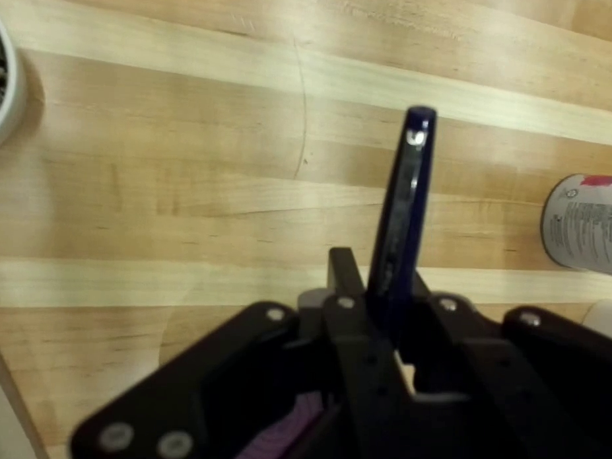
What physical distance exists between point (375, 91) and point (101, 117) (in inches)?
6.66

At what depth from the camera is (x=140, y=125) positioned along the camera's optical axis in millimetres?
264

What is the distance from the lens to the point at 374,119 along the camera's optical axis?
0.320 m

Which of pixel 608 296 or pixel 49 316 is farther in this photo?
pixel 608 296

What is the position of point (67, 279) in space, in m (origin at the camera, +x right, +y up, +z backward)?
(-0.131, -0.027, -0.260)

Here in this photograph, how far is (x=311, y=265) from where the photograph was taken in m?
0.315

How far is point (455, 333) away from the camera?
0.113 m

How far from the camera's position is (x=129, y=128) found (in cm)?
26.2

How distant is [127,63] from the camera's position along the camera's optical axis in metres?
0.257

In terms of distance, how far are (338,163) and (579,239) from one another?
0.632 ft

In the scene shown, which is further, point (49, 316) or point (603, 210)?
point (603, 210)

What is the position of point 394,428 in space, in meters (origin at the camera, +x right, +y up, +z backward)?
(0.014, -0.031, -0.076)

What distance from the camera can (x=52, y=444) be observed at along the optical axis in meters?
0.267

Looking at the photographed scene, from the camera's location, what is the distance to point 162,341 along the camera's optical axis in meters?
0.284

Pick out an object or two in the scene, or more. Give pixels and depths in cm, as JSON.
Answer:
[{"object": "dark-blue pen", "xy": [408, 191], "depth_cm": 13.2}]

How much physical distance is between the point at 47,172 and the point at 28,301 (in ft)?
0.231

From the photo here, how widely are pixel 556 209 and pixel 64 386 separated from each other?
361 mm

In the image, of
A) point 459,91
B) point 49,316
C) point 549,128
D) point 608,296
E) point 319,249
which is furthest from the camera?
point 608,296
